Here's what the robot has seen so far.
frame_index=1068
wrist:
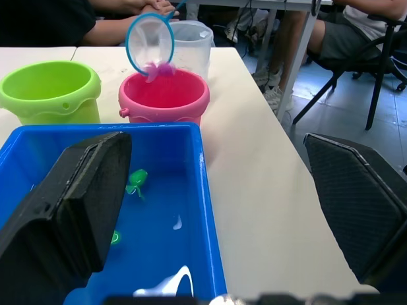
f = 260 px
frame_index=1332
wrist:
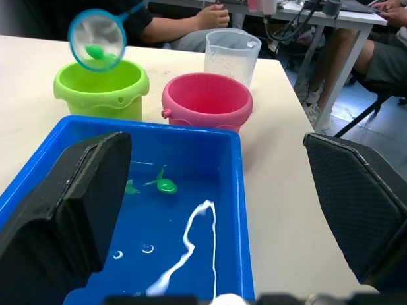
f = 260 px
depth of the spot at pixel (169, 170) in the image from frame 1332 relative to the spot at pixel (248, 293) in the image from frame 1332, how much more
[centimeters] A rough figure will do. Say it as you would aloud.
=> Fourteen centimetres.
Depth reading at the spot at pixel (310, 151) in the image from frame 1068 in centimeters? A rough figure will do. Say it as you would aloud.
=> Ten centimetres.
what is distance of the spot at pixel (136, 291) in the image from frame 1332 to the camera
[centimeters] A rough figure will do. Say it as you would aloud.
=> Twenty-one centimetres.
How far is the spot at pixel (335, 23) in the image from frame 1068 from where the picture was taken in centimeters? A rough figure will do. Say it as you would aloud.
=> One hundred twenty-six centimetres.
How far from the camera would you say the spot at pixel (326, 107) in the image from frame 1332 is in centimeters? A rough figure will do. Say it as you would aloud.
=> One hundred twenty-six centimetres.
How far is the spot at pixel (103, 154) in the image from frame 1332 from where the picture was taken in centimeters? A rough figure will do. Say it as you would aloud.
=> Seven centimetres.
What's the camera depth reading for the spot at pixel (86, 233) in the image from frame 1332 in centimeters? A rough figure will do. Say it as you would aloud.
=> Six centimetres.
